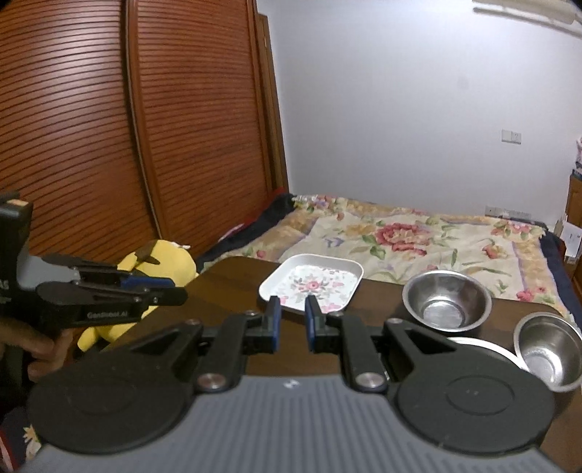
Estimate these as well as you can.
Any idea how far the spot at pixel (x=255, y=26) is from the spot at pixel (x=368, y=110) (metres)? -> Somewhere around 1.048 meters.
how far behind the spot at pixel (x=441, y=296), depth-wise, is the spot at pixel (x=181, y=191) (metres)? -> 0.574 meters behind.
How far from the spot at pixel (x=369, y=35) is the spot at pixel (x=426, y=236) (metres)? -> I get 1.513 meters.
distance camera the spot at pixel (x=369, y=35)
(Unit: metres) -> Estimated at 1.472 meters.
In this picture, how far from the camera is the spot at pixel (x=368, y=110) (metres)? -> The depth is 1.753 meters.
